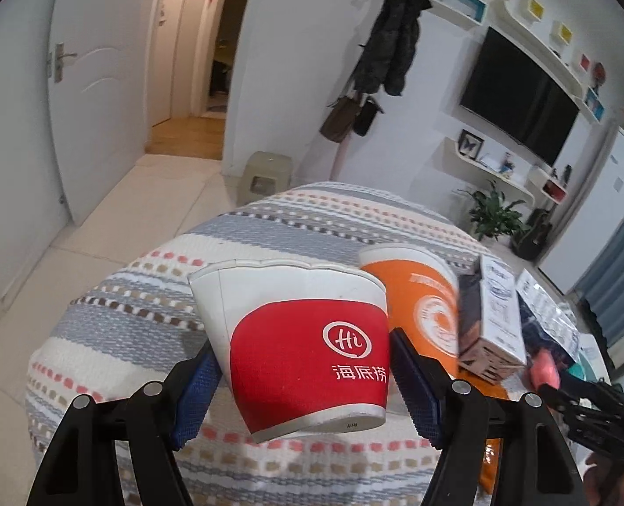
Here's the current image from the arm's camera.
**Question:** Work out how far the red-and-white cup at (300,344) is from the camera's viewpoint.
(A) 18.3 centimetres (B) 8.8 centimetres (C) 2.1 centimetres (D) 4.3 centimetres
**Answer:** (B)

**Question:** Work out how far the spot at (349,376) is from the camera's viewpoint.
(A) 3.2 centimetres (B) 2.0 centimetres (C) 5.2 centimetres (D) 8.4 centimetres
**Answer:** (D)

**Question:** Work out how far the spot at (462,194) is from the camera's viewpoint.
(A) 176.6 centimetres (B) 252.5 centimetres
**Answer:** (A)

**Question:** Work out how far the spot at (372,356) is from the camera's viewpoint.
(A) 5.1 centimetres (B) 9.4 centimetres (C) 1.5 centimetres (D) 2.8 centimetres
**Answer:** (B)

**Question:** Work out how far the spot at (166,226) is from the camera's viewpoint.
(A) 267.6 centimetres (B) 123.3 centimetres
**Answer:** (B)

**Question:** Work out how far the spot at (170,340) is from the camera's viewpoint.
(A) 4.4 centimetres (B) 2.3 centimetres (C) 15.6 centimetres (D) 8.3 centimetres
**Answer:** (C)

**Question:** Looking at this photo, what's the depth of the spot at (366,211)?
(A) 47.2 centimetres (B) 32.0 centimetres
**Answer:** (B)

